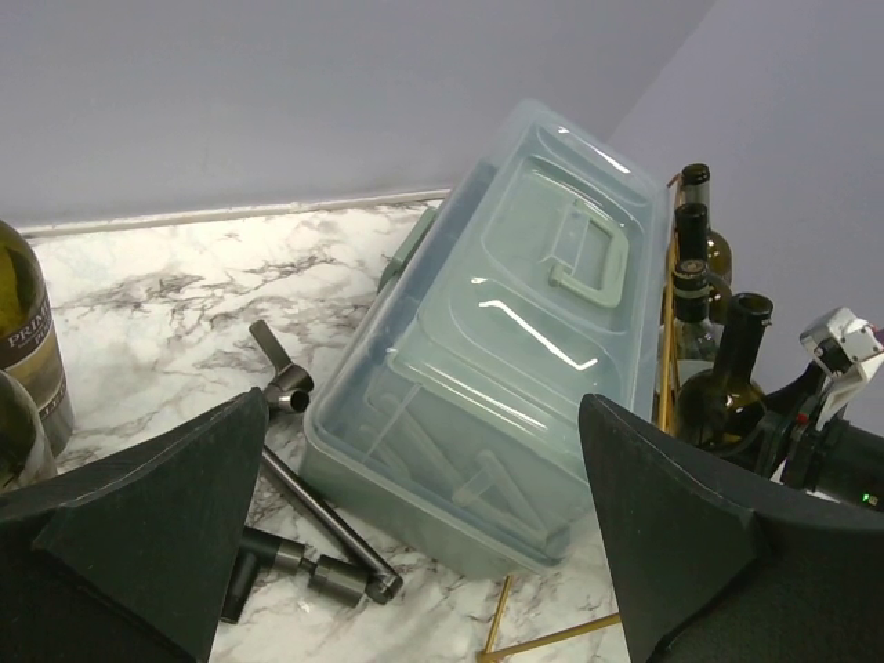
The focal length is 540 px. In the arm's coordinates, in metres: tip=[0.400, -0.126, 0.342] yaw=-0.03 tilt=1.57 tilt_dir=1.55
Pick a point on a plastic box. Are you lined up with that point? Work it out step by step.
Plastic box: pixel (520, 310)
Spot straight below the gripper: (257, 638)
Error right in the picture ≈ 0.105 m
Error up in the picture ≈ 0.166 m
Picture right, in the arm's axes = (cos(yaw), sin(yaw)) = (cos(-0.03), sin(-0.03)) = (1.000, -0.030)
Picture up, in the arm's axes = (-sin(yaw), cos(yaw)) = (0.030, 1.000)
Move = error right · picture right + error up · picture up = 0.105 · (1.000, -0.030) + 0.166 · (0.030, 1.000) = (0.110, 0.163) m
Goal = tip + move = (0.400, -0.126) + (0.110, 0.163) = (0.510, 0.037) m
Distance to move = √(0.110² + 0.163²) = 0.197 m
Lined up (within 0.02 m)? 0.197 ≥ 0.02, so no
